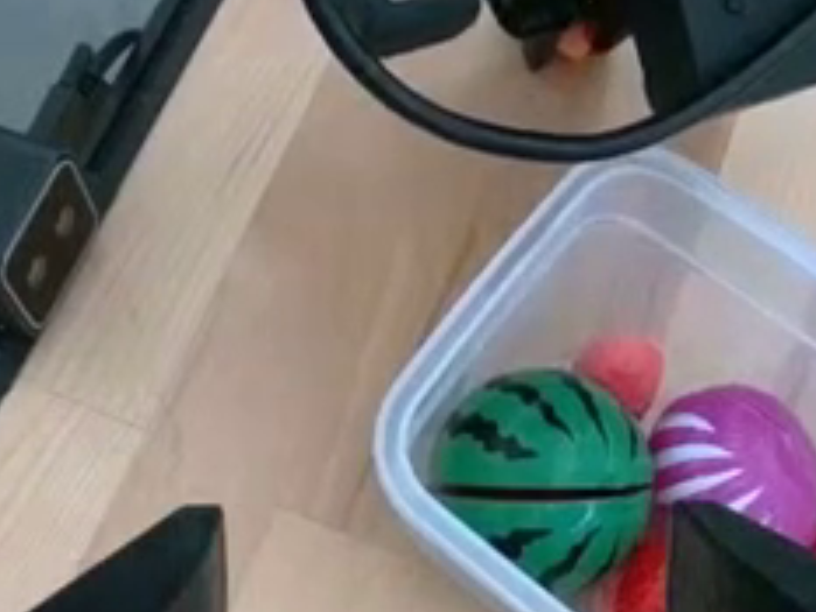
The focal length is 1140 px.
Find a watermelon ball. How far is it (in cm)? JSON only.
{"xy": [544, 470], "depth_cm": 28.3}
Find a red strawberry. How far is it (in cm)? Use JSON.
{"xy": [635, 589], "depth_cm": 28.7}
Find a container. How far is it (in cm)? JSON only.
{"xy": [646, 250], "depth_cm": 31.1}
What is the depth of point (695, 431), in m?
0.305
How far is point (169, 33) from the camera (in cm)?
39.2
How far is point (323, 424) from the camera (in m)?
0.345
